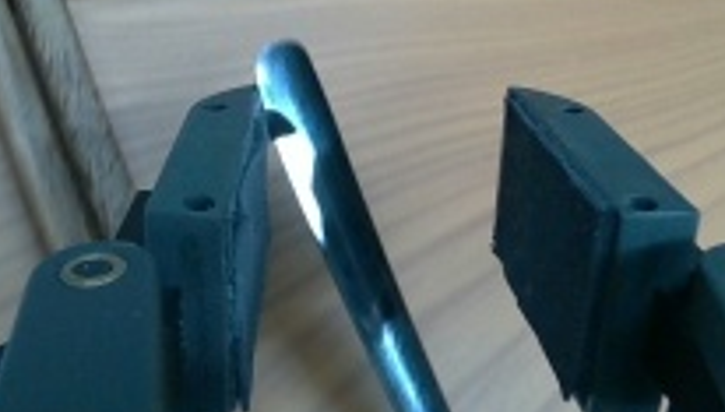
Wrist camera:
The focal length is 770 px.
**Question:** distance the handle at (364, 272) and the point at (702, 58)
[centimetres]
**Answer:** Going straight from the handle at (364, 272) to the point at (702, 58) covers 11.1 cm.

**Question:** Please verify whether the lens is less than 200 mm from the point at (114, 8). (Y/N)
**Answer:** Y

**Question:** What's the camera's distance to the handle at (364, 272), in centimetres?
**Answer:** In camera coordinates, the handle at (364, 272) has a depth of 10.8 cm.

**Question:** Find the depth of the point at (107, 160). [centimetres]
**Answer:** The point at (107, 160) sits 10.6 cm from the camera.

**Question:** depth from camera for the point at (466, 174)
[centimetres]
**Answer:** The distance between the lens and the point at (466, 174) is 13.9 cm.

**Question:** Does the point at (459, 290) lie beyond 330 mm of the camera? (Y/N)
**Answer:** N

